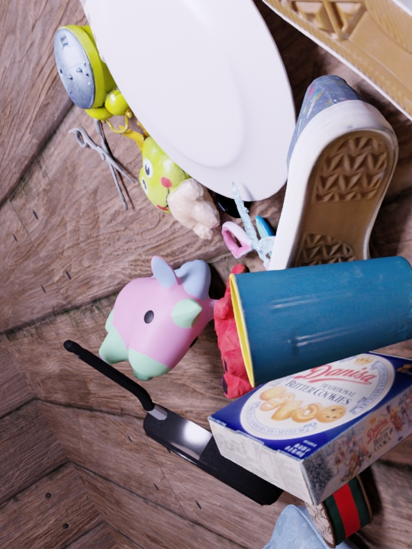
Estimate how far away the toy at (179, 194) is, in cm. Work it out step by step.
Endpoints: (141, 153), (219, 225)
Physical size: about 10.9 cm
Apparent size = sqrt((219 - 141)^2 + (225 - 153)^2) = 106 px
Focal length: about 700 px
Distance from the camera = focal length * physical size / apparent size = 700 * 10.9 / 106 = 72.0 cm
